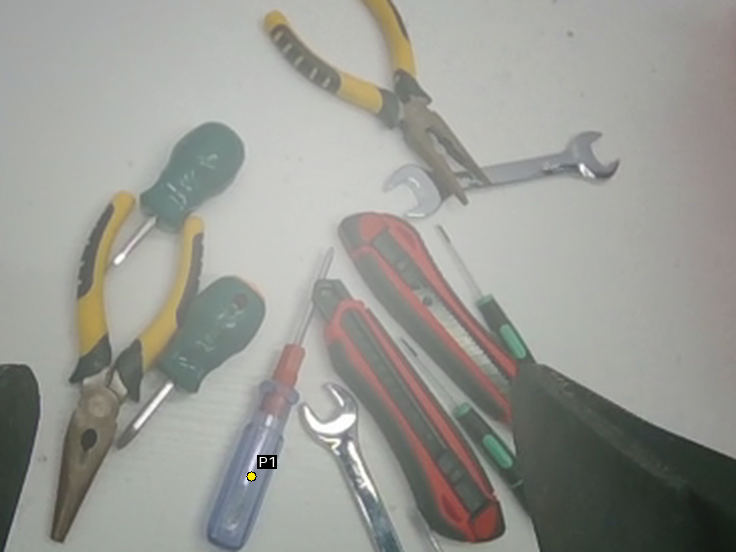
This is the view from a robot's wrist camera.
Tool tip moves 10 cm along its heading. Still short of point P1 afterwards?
Nope

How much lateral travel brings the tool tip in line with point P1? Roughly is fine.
2 cm to the left

